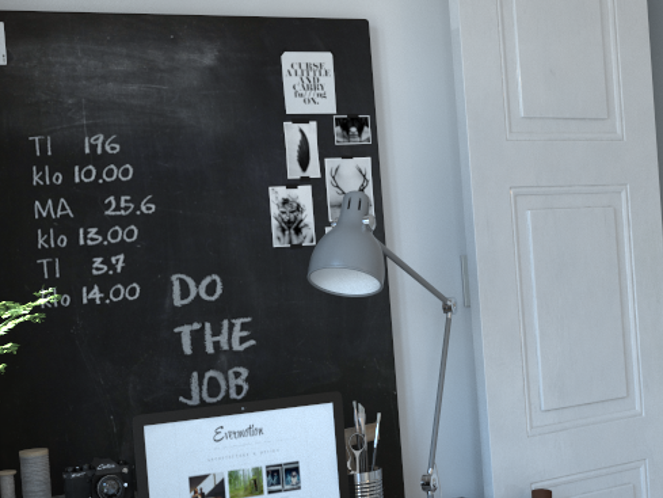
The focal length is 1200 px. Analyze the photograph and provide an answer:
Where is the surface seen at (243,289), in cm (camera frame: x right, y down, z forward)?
(-20, 9, 271)

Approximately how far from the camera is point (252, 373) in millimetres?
2706

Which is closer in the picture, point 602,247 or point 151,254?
point 151,254

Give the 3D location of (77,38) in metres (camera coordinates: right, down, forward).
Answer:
(-0.54, -0.45, 2.58)

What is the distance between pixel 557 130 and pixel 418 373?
699 mm

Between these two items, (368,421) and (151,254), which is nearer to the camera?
(151,254)

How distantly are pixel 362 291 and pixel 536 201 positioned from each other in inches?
29.6

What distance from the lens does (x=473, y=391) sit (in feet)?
9.95

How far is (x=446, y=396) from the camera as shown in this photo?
9.83 ft

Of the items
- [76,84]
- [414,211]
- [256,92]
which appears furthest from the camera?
[414,211]

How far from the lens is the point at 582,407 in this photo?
9.95 ft

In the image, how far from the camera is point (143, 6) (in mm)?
2704

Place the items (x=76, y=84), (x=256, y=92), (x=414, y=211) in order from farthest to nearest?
(x=414, y=211)
(x=256, y=92)
(x=76, y=84)

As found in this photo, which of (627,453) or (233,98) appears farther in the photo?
(627,453)

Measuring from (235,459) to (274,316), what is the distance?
486 mm

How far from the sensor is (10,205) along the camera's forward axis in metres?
2.49

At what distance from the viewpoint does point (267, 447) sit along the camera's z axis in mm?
2360

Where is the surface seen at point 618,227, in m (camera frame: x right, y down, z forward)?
(0.74, -0.05, 3.15)

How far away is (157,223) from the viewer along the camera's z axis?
8.63ft

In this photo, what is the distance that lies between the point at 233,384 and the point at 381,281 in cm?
54

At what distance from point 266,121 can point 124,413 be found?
74 cm

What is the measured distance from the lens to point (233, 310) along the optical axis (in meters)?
2.70

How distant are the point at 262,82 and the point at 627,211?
105cm
